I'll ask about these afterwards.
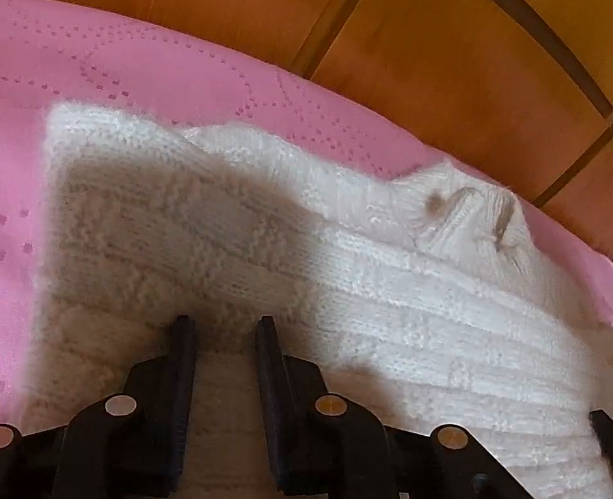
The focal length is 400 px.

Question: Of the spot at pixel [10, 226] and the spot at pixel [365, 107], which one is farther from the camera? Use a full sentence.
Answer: In terms of distance to the camera, between the spot at pixel [365, 107] and the spot at pixel [10, 226] the larger belongs to the spot at pixel [365, 107].

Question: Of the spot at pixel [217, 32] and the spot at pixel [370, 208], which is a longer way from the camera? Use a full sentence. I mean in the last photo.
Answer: In terms of distance to the camera, between the spot at pixel [217, 32] and the spot at pixel [370, 208] the larger belongs to the spot at pixel [217, 32].

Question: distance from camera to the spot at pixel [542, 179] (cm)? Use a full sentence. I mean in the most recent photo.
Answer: The image puts the spot at pixel [542, 179] at a depth of 46 cm.

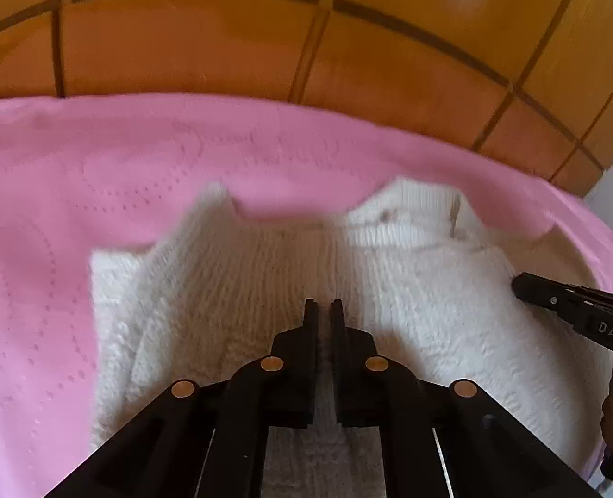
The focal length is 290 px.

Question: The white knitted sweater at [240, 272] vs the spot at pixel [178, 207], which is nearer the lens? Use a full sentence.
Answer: Comparing the white knitted sweater at [240, 272] and the spot at pixel [178, 207], the smaller distance from the camera belongs to the white knitted sweater at [240, 272].

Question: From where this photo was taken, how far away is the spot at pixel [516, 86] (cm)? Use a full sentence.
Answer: Measured from the camera, the spot at pixel [516, 86] is 36 cm away.

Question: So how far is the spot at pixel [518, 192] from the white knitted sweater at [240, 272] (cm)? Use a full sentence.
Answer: In the real scene, the spot at pixel [518, 192] and the white knitted sweater at [240, 272] are separated by 54 cm, point to point.

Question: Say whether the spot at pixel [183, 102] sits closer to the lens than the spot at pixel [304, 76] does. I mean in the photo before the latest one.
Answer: yes

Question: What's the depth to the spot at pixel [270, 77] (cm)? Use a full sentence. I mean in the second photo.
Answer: From the lens, the spot at pixel [270, 77] is about 35 cm away.

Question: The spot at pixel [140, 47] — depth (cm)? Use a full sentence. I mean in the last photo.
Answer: By my estimate, the spot at pixel [140, 47] is 26 cm from the camera.

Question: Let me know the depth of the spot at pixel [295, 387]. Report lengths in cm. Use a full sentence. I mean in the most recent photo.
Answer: Seen from the camera, the spot at pixel [295, 387] lies at a depth of 8 cm.

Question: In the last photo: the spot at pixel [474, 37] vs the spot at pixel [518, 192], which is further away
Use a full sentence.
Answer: Between the spot at pixel [474, 37] and the spot at pixel [518, 192], the more distant from the lens is the spot at pixel [518, 192].

